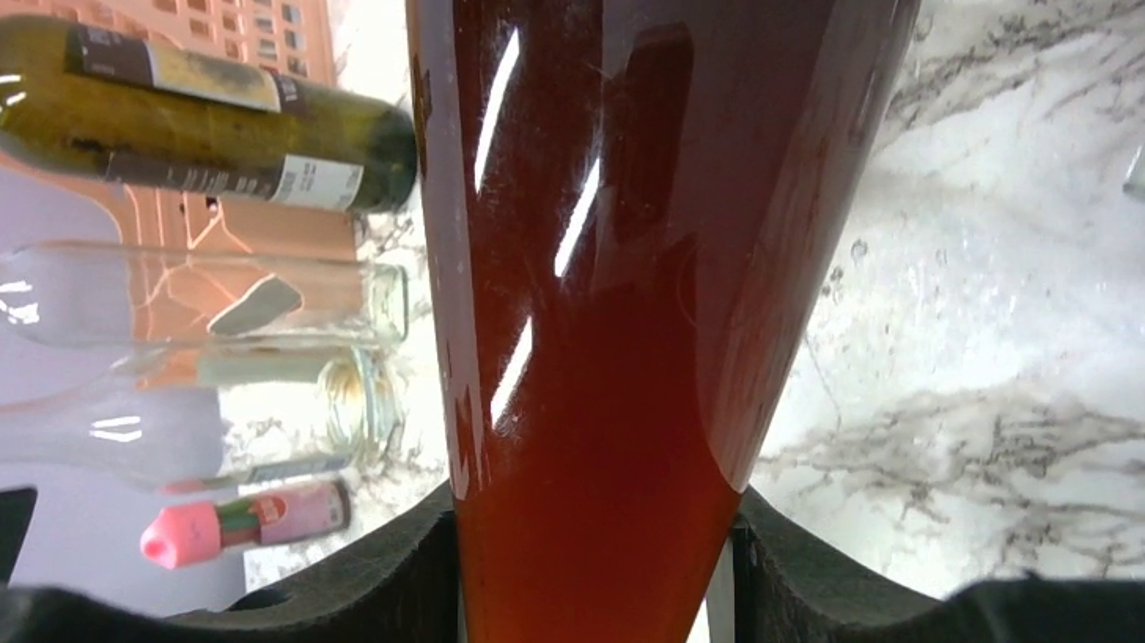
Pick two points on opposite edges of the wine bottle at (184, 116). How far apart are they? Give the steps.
True span ≈ 7.0 cm
Endpoints: (168, 187), (199, 56)
Span in pixels = sqrt((199 - 168)^2 + (187 - 56)^2) = 135 px
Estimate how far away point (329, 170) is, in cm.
40.1
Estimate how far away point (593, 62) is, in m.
0.068
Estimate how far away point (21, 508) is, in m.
0.182
